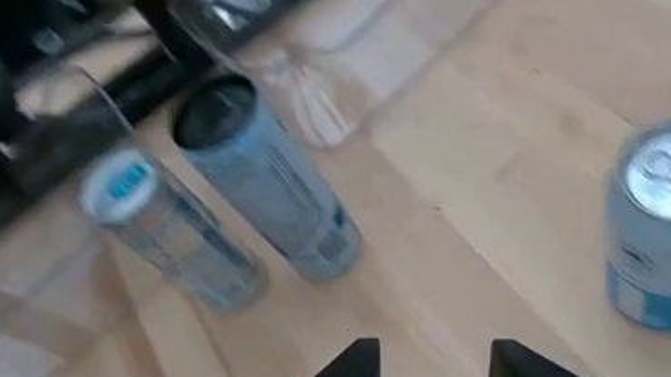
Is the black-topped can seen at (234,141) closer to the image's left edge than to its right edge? yes
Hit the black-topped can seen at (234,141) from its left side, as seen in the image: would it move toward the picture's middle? yes
